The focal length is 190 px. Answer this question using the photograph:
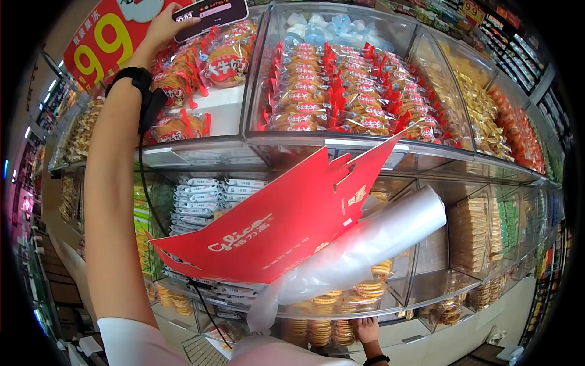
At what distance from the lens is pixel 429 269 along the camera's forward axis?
0.459 meters

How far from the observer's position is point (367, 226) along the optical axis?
303mm

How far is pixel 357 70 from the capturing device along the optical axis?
0.264 metres

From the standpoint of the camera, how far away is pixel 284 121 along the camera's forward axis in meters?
0.237

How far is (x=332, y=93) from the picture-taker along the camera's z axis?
0.245 metres

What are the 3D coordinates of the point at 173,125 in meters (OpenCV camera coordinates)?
(-0.180, -0.094, 0.235)

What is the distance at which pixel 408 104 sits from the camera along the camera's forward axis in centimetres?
23.3

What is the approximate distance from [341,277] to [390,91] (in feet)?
1.075

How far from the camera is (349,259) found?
11.30 inches

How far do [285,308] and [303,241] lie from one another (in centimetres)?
40.7

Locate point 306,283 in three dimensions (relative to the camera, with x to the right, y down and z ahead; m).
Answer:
(0.027, 0.175, 0.308)

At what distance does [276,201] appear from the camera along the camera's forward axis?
12.5 centimetres

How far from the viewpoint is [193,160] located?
406mm

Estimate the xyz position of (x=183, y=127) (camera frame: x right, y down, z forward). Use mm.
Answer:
(-165, -91, 241)

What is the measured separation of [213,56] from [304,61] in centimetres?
16.0
